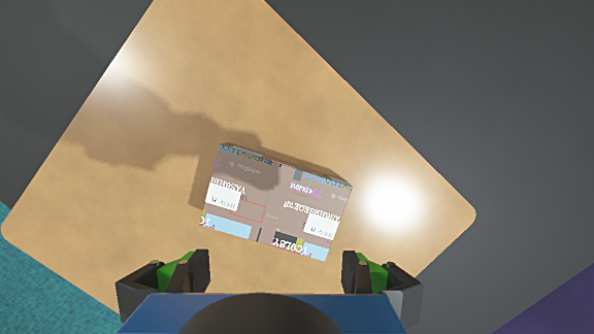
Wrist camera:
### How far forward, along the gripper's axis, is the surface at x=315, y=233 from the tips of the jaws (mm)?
114mm

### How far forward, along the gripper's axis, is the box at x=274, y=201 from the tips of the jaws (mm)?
114mm

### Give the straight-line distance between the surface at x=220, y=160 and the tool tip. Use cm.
13.8cm

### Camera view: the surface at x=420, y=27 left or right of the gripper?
right

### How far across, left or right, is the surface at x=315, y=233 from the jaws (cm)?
3.2cm right

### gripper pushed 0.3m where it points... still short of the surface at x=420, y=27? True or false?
false

